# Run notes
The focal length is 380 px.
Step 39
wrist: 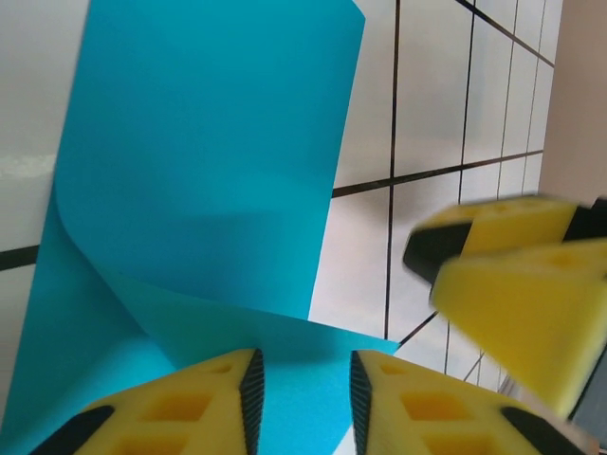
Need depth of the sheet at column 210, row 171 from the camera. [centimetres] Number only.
10.8
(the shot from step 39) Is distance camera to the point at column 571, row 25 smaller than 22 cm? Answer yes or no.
no
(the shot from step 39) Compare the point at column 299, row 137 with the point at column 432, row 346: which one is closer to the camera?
point at column 299, row 137
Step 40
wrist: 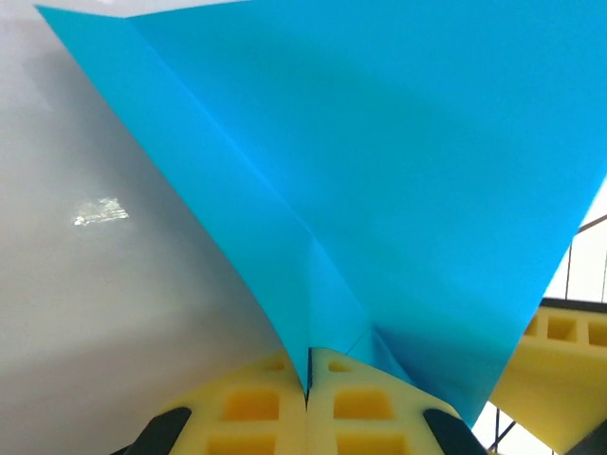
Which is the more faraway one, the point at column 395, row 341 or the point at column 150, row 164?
point at column 395, row 341
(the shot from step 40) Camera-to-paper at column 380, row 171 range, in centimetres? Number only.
7.8
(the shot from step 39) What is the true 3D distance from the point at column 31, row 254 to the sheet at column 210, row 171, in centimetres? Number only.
4.8
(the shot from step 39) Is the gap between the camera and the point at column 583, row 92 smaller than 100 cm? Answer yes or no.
yes
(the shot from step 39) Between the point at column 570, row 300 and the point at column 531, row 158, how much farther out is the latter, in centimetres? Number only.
34.6
